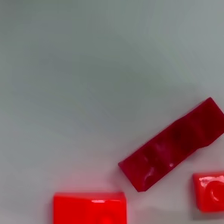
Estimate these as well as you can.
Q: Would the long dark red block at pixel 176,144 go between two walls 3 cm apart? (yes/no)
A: yes
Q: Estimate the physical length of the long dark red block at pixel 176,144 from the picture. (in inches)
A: 2.0 in
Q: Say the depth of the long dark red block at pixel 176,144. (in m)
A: 0.201 m
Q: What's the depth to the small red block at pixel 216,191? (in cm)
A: 19.8 cm
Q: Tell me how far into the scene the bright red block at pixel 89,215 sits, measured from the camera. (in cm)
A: 19.1 cm
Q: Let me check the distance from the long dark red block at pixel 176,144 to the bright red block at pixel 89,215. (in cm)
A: 4.8 cm
